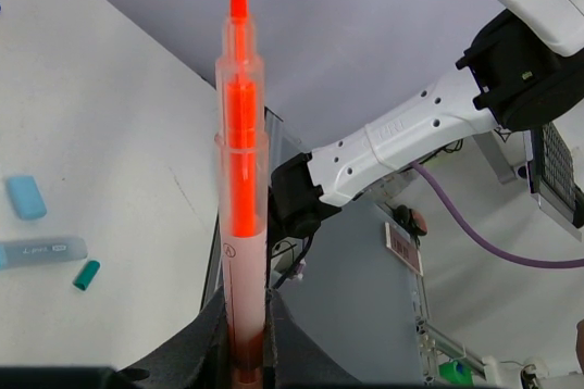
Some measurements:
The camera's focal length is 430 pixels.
What depth would a depth sensor at the camera report for the light blue cap at (23,190) in metres? Round it.
Answer: 0.39 m
Tell me the actual length of the light blue cap at (23,190). I need it in metres. Round it.
Answer: 0.05 m
